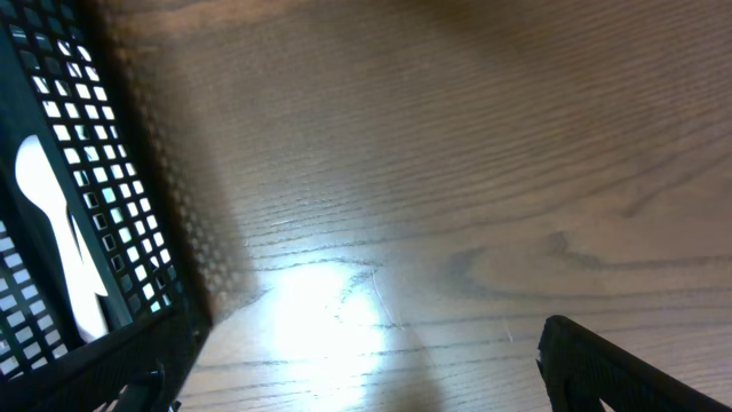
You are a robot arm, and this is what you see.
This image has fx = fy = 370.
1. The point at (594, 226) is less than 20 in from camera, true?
yes
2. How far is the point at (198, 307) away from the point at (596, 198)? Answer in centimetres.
They're about 29.4 cm apart.
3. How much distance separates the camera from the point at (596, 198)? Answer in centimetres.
About 25.4 cm from the camera.
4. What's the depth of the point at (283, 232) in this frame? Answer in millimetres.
Approximately 268 mm.
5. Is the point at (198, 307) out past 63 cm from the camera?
no
